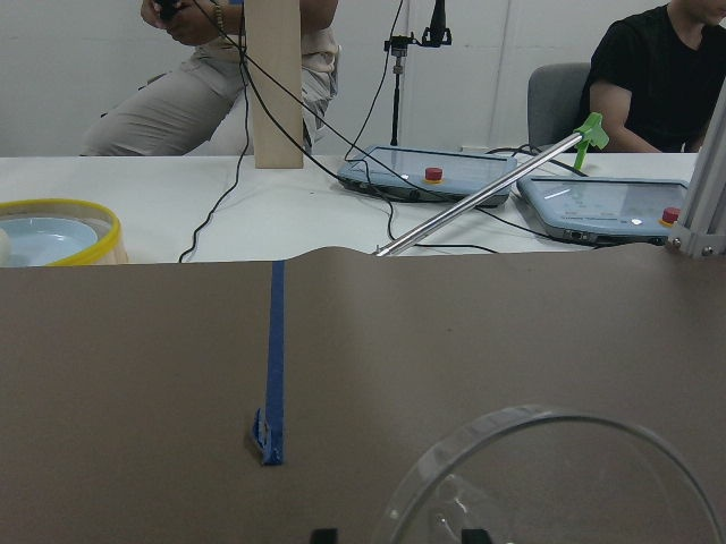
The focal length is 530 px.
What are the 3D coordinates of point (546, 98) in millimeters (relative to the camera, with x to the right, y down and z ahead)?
(561, -545, 1620)

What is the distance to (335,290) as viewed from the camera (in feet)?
1.332

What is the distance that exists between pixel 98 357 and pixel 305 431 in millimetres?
145

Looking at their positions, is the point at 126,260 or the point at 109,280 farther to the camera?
the point at 126,260

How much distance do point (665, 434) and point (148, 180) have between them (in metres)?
0.879

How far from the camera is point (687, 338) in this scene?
1.194 feet

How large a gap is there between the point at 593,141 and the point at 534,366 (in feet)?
2.657

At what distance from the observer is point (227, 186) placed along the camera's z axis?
36.05 inches

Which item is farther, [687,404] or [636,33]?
[636,33]

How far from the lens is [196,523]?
0.228 m

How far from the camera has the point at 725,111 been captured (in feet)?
1.391

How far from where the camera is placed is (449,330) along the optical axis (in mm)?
366

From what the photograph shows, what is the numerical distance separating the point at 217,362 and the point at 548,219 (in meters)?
0.575

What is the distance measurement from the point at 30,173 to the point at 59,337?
0.761 meters

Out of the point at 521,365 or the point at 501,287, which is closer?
the point at 521,365

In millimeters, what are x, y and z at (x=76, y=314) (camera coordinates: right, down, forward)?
(-199, 27, 366)

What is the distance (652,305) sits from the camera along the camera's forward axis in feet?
1.313

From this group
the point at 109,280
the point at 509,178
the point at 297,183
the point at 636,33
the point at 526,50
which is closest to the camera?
the point at 109,280

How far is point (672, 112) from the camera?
58.60 inches

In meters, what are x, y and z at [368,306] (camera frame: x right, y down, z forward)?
(0.003, 0.023, 0.387)

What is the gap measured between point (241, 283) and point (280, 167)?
0.626 meters

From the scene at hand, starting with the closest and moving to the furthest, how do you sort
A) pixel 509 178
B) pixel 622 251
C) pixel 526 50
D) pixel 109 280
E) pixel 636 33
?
1. pixel 109 280
2. pixel 622 251
3. pixel 509 178
4. pixel 636 33
5. pixel 526 50

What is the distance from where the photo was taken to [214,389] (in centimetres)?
30.4
